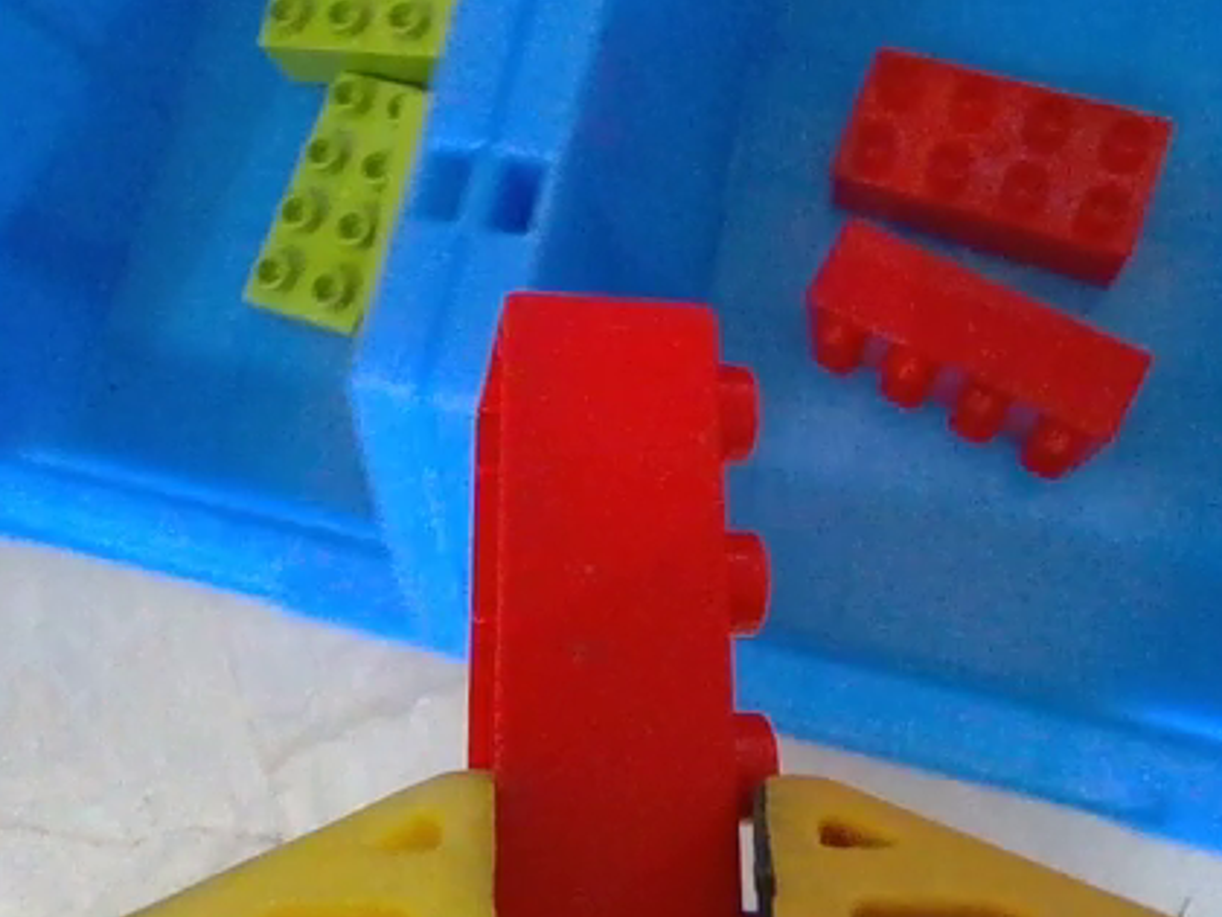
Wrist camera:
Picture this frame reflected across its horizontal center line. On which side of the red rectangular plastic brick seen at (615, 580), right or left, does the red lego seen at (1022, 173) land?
Right.
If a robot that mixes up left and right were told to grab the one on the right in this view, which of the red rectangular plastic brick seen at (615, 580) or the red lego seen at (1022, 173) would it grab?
The red rectangular plastic brick.
